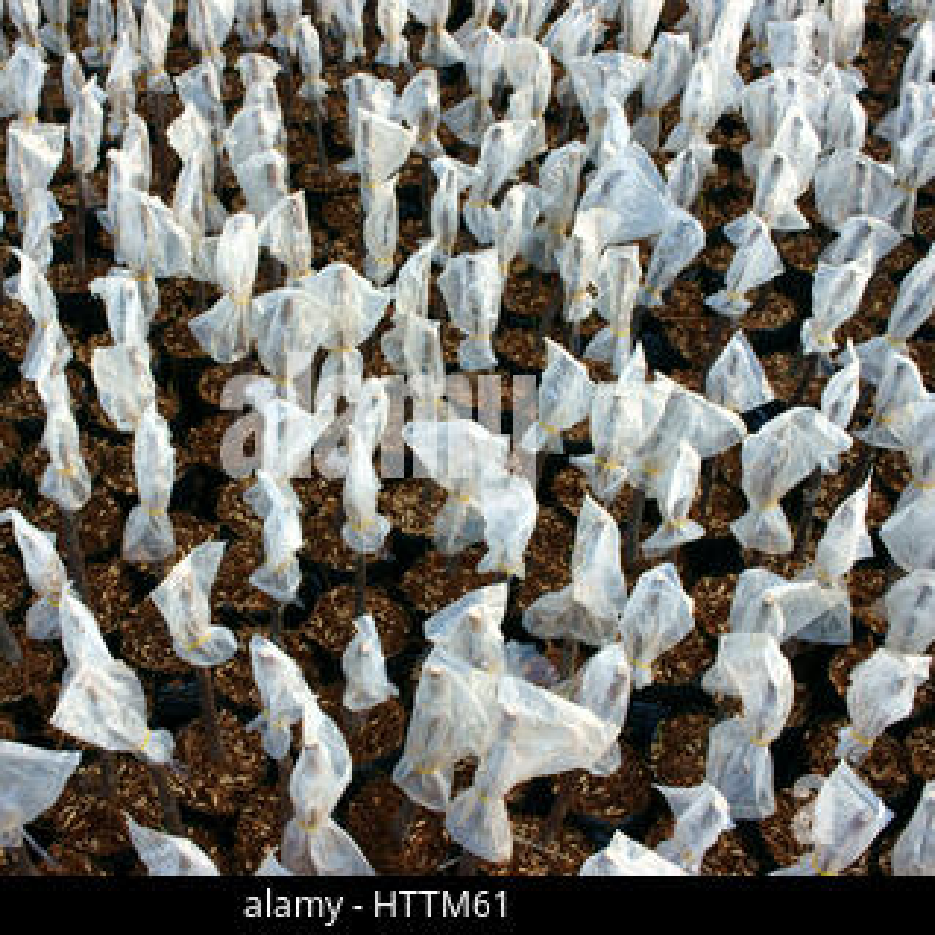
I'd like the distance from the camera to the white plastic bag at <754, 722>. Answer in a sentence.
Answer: That's 8.0 feet.
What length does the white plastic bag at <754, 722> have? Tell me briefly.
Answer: 0.7 feet.
